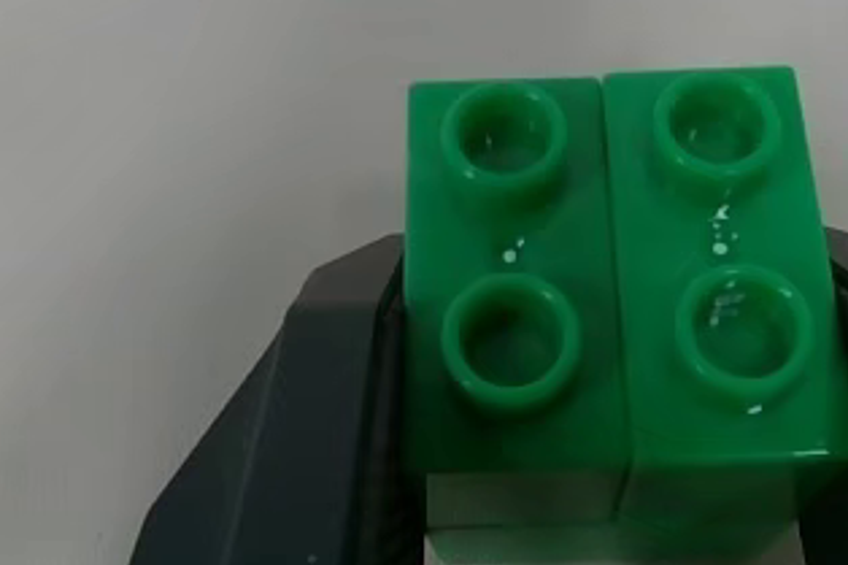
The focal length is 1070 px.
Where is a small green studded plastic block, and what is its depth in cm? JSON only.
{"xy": [517, 417], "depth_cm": 7.5}
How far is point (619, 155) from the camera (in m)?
0.084
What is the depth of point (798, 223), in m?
0.081
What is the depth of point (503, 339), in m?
0.079
